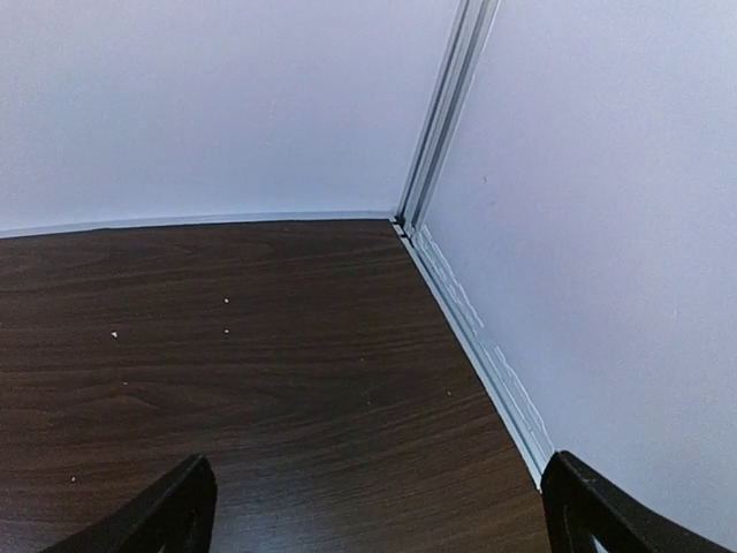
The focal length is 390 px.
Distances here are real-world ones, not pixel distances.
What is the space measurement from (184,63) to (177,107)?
0.161 ft

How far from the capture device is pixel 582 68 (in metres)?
0.281

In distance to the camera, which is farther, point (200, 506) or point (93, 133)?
point (93, 133)

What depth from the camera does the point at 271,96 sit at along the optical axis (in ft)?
1.272

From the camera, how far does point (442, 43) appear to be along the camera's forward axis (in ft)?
1.326

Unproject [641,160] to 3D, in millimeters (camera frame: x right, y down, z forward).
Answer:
(206, -87, 244)

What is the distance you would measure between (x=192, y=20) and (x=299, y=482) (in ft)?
1.390

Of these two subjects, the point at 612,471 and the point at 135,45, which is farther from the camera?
the point at 135,45

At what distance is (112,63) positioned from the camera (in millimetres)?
296

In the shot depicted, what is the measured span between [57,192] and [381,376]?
0.428 metres

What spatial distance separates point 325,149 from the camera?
45.4 cm

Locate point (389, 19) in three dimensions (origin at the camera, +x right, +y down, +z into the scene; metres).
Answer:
(0.017, -0.281, 0.368)

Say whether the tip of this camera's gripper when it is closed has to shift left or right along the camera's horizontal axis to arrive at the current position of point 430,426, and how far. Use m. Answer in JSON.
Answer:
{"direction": "right", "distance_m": 0.045}

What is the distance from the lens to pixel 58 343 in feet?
0.876

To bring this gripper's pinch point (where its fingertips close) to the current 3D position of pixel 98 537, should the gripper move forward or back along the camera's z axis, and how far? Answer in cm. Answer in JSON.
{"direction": "back", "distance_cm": 4.3}

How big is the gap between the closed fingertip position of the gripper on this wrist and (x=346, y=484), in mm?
191

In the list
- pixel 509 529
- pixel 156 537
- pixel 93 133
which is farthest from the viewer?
pixel 93 133

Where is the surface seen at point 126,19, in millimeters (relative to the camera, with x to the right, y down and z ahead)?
(-244, -251, 273)

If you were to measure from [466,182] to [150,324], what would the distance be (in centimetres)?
37.5

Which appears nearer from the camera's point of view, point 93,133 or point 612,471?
point 612,471

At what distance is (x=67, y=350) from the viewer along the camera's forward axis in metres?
0.266

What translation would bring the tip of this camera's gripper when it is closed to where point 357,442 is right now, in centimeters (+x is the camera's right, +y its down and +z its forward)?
(-1.5, 7.6, 19.2)

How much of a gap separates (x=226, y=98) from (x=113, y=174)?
0.160 meters

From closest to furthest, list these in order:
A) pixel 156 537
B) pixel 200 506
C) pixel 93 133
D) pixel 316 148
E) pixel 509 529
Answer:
pixel 156 537
pixel 200 506
pixel 509 529
pixel 93 133
pixel 316 148

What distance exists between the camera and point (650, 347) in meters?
0.245

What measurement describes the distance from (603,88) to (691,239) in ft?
0.478

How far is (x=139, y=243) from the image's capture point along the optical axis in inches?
15.09
